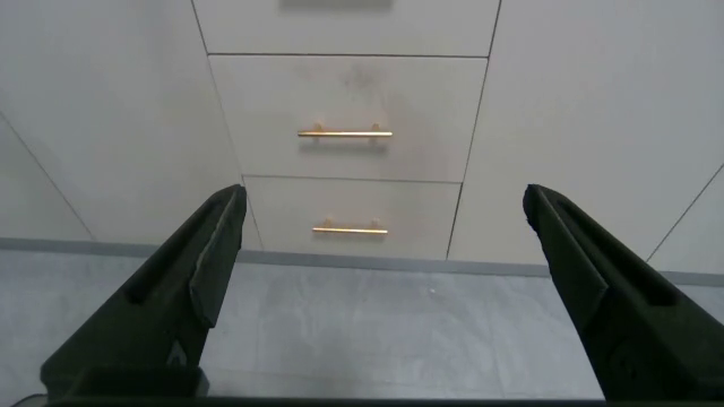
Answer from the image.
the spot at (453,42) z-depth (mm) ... 493
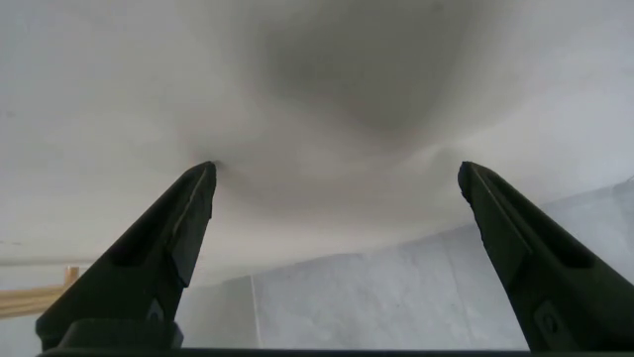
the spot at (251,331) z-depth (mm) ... 839
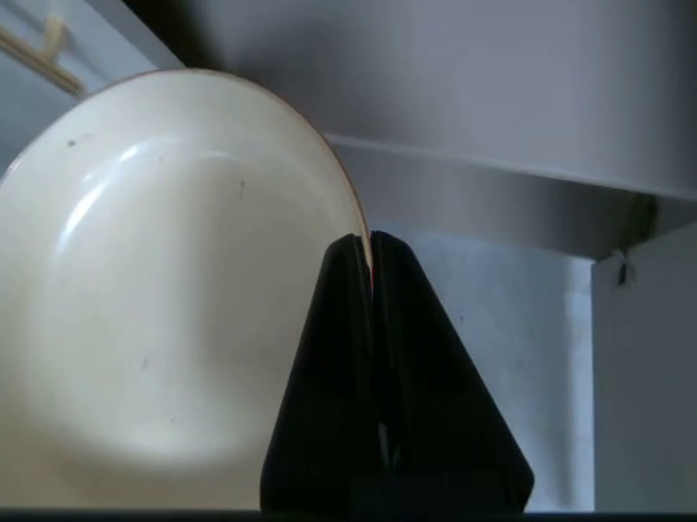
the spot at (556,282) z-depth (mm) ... 736
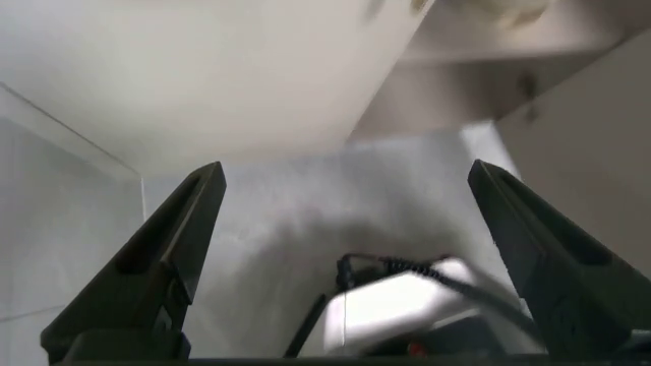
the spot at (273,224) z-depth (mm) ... 743
